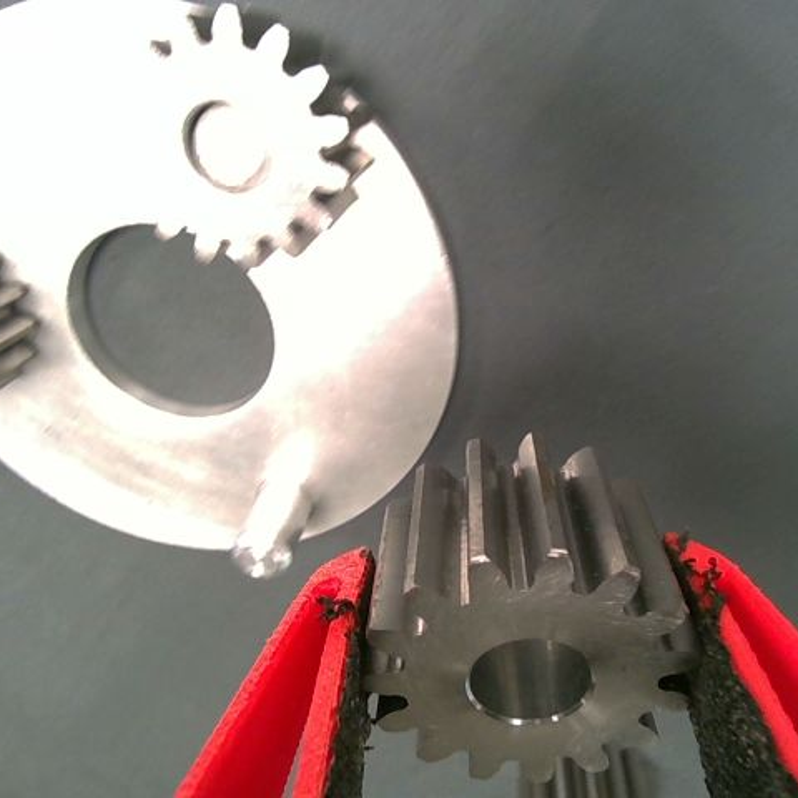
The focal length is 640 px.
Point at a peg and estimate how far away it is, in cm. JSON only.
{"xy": [273, 532], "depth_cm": 15.8}
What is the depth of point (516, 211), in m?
0.15
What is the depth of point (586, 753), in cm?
8.8
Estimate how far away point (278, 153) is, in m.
0.14
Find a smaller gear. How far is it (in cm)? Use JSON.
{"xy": [526, 657], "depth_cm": 8.6}
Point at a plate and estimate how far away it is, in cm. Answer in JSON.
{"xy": [371, 366], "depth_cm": 15.9}
